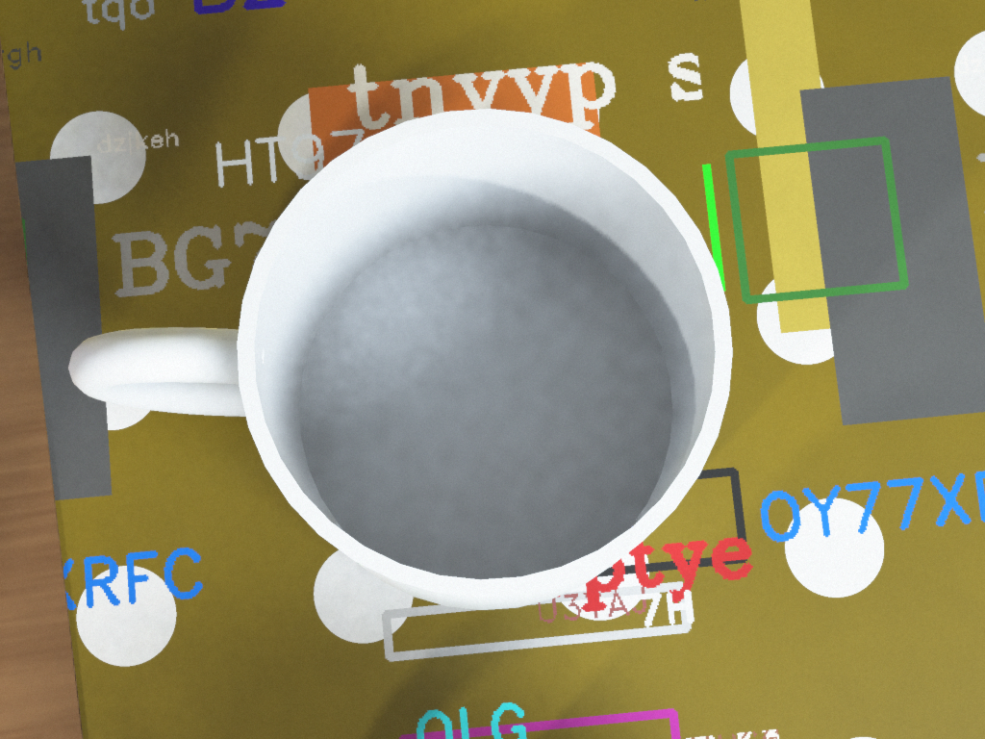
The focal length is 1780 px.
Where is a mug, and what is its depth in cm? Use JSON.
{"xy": [464, 357], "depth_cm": 38.5}
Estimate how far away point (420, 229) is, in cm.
38.3
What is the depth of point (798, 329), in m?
0.391
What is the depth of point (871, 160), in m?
0.397
